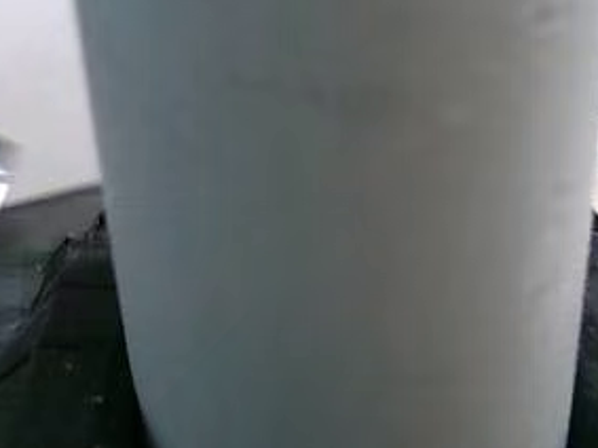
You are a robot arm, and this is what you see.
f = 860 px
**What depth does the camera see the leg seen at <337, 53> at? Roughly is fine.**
5cm

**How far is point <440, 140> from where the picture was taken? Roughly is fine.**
5cm

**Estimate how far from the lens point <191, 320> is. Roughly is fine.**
6cm

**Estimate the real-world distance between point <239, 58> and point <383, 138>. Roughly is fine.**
1cm

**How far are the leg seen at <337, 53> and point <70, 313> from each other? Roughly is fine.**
3cm

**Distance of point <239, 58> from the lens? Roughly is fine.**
5cm

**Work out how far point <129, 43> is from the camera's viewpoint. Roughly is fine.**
5cm

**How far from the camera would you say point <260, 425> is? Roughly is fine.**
6cm

